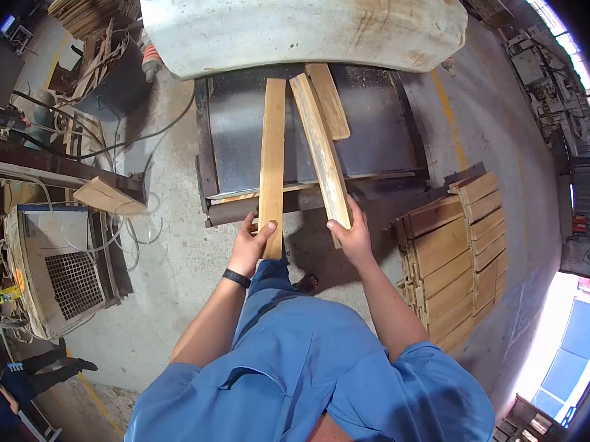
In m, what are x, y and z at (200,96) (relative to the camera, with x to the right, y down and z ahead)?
(-0.262, -0.357, 0.535)

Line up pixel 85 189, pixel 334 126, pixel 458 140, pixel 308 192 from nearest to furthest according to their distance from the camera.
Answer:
pixel 334 126 → pixel 308 192 → pixel 85 189 → pixel 458 140

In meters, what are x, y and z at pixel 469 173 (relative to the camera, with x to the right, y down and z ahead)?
(1.702, -0.487, 1.691)

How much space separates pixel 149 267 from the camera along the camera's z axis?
1302mm

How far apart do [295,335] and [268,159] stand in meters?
0.368

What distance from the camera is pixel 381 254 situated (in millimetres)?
1586

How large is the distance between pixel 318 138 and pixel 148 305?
157.7 cm

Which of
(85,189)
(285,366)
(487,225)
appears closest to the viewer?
(285,366)

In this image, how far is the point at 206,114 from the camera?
1.777 ft

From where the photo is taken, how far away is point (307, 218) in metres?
1.428

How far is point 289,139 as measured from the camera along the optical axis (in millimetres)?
594

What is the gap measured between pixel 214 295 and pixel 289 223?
3.371 feet

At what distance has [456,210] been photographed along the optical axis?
1.237 meters

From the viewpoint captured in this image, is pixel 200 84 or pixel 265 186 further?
pixel 200 84

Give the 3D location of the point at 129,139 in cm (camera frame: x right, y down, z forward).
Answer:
(-119.6, -62.4, 126.0)

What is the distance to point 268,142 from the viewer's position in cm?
49.9

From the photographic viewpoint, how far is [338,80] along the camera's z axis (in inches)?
24.14

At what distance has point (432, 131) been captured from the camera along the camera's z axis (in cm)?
162.2

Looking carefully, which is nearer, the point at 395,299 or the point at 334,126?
the point at 395,299

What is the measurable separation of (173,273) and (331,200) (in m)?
1.260

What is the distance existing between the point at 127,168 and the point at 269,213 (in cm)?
143.6

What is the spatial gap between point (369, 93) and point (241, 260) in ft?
2.095

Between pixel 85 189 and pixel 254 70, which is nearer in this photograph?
pixel 254 70
